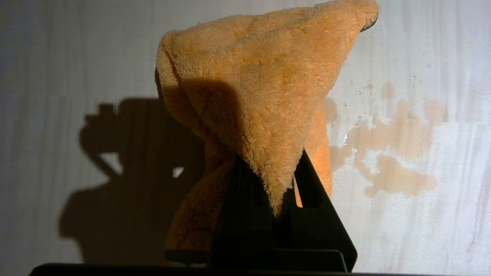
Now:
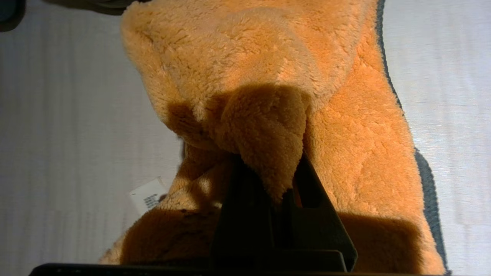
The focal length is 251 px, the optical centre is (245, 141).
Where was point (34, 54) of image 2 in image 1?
out of view
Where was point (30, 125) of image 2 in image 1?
[55, 10]
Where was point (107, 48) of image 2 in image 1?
out of view
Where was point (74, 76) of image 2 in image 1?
out of view
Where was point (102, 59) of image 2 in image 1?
out of view
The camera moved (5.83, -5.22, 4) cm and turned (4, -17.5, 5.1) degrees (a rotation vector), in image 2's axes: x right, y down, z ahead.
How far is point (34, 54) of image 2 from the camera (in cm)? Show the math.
In image 1: out of view, so can't triangulate
Depth ~ 15.0 cm
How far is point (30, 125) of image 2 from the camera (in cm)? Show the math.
In image 1: (55, 10)
Lens distortion: small
Corrected for the turn = (55, 10) rotated by (-4, 17.5, -5.1) degrees = (151, 61)
Disparity in x = 151 - 30 = 121 px
Pixels from centre = 151 - 245 = -94 px
Depth = (focal length * move right - pixels from centre * move ahead) / disparity = (251 * 5.83 - (-94) * 4) / 121 = (1463.33 - (-376)) / 121 = 1839.33 / 121 = 15.2 cm
